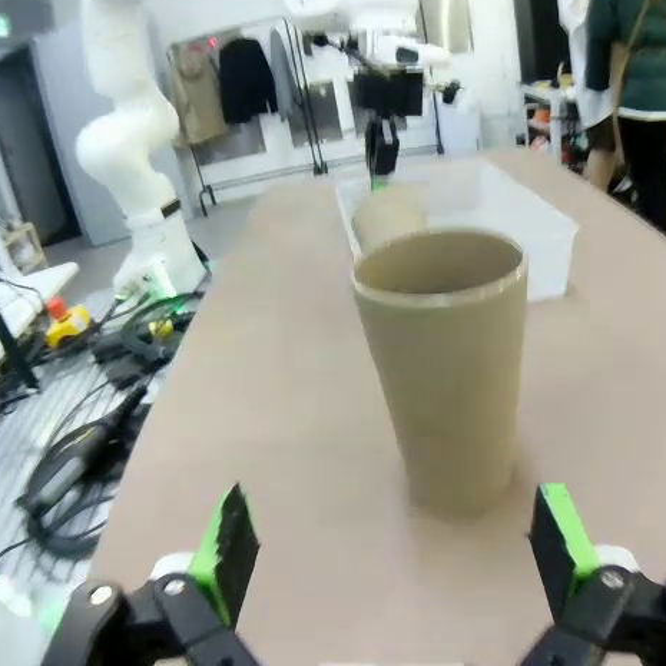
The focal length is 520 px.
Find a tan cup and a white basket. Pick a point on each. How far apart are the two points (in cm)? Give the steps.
Tan cup: at (451, 373), depth ≈ 23.3 cm
White basket: at (467, 192), depth ≈ 69.8 cm
Difference in the image plane ≈ 23.6 cm
Depth difference = 69.8 − 23.3 = 46.5 cm
Straight-line distance = √(difference in the image plane² + depth difference²) = √(23.6² + 46.5²) = 52.1 cm
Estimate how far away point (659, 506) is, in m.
0.279
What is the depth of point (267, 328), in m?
0.539
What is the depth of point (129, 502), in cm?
35.1
